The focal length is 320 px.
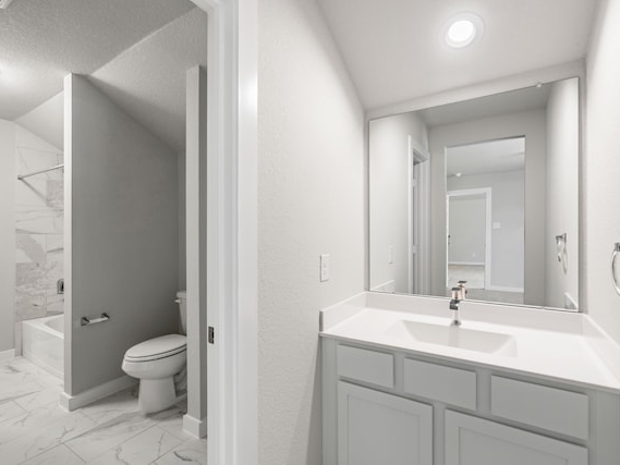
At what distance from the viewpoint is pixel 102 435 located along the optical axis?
1.97 meters

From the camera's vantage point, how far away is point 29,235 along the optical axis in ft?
10.5

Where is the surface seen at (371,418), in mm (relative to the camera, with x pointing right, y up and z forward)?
(251, -767, 1337)

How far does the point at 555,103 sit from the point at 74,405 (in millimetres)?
3348

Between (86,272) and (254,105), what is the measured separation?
6.66 ft

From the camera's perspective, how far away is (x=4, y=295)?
3041 mm

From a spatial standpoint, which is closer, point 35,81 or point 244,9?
point 244,9

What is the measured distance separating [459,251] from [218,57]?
1.44 m

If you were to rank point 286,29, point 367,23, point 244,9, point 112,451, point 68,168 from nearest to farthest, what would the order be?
point 244,9
point 286,29
point 367,23
point 112,451
point 68,168

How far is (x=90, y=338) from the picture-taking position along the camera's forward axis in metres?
2.38

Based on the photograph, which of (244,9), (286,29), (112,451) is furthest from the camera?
(112,451)

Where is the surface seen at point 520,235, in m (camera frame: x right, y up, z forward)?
(1.00, -0.02, 1.55)

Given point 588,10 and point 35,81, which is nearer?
point 588,10

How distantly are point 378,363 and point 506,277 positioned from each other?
0.78 m

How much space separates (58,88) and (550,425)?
11.5 feet

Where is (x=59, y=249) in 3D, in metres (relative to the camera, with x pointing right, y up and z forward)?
(-2.63, -0.18, 3.38)

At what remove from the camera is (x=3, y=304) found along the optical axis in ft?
9.95

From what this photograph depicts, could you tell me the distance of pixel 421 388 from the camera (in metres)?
1.24

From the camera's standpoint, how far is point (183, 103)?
7.92 feet

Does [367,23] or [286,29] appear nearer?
[286,29]

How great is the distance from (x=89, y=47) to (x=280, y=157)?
1.69 metres

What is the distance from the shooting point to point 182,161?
3.21 meters

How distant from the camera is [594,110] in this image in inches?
48.6
